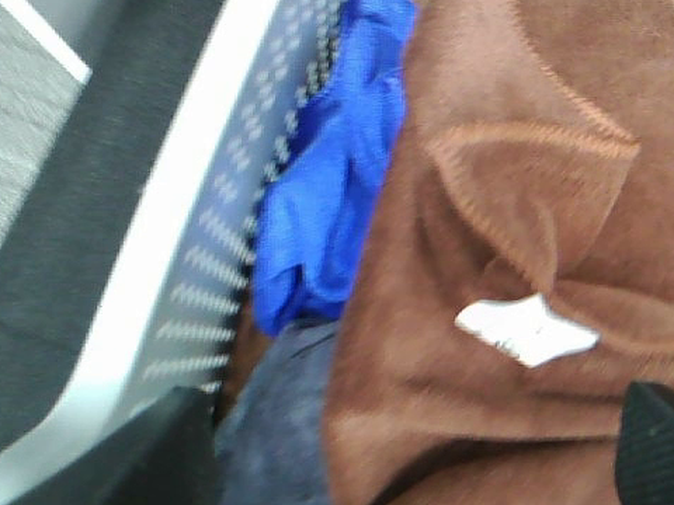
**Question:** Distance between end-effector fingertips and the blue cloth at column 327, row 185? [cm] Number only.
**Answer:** 14.9

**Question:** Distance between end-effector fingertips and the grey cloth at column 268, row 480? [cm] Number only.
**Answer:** 15.4

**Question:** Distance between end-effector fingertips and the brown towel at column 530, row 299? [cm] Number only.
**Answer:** 7.1

